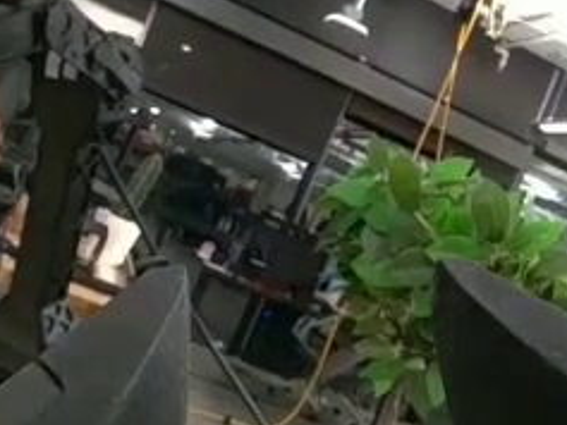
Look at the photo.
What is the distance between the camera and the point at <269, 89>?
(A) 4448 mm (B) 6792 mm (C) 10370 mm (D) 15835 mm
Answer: (A)
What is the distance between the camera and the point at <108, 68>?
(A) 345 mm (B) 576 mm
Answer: (B)
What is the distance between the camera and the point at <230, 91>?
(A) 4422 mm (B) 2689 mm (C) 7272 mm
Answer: (A)
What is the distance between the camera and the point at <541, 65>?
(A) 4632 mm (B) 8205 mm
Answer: (A)
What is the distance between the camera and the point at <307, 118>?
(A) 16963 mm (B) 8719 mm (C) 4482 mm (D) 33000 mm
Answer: (C)
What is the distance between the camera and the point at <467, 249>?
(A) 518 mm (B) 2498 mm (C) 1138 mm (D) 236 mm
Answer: (A)
